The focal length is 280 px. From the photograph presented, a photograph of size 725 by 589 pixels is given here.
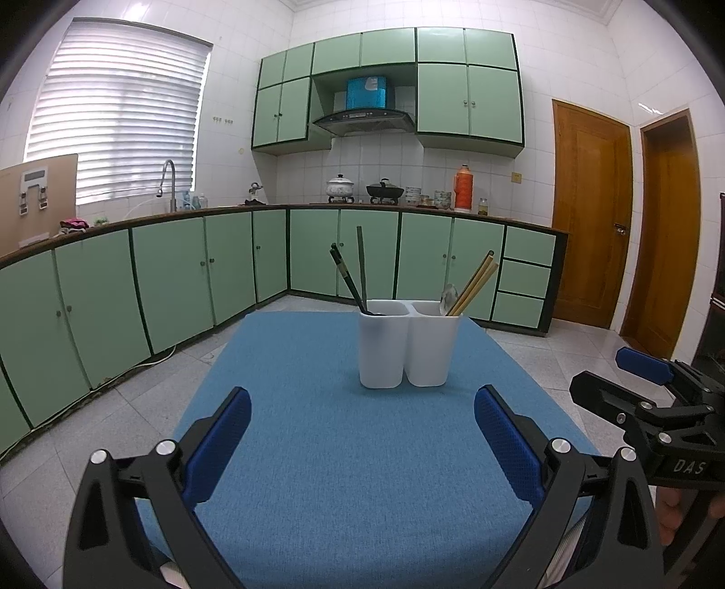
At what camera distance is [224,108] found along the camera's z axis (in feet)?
5.636

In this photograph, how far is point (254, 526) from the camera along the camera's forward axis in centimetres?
18.8

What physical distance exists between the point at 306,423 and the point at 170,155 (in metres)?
2.137

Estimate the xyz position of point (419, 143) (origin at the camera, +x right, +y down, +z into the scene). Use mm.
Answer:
(492, -1438, 2072)

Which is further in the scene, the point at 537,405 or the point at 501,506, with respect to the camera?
the point at 537,405

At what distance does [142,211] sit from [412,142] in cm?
220.8

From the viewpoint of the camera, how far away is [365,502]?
0.231 metres

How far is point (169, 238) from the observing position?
1170 millimetres

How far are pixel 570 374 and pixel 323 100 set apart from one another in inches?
114.58

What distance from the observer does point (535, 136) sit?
1678 mm

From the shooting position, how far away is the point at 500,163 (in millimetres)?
1891

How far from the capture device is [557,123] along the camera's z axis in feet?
5.067

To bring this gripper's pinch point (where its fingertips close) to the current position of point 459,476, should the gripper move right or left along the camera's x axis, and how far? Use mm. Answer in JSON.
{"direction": "right", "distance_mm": 108}

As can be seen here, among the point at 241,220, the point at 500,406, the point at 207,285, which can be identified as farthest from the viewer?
the point at 241,220

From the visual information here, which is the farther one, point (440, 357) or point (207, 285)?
point (207, 285)

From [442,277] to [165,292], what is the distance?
1754 mm

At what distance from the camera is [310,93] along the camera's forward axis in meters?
1.817

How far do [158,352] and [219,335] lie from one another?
0.436 metres

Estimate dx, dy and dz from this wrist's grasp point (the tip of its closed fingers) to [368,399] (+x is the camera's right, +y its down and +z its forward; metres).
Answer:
(0.008, 0.097, 0.259)

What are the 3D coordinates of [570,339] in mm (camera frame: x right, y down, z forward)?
(1625, 237, 1730)

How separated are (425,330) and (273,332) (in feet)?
1.103

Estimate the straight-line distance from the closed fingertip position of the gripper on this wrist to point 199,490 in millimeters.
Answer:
90

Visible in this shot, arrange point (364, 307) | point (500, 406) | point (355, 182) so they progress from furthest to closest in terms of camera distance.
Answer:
point (355, 182) > point (364, 307) > point (500, 406)

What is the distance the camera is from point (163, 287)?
1.196 meters

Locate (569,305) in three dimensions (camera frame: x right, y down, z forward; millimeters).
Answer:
(1908, -31, 2050)

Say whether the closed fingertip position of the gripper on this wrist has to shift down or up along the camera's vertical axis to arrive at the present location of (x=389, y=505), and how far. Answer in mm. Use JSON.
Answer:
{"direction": "down", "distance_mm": 162}

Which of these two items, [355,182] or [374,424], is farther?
[355,182]
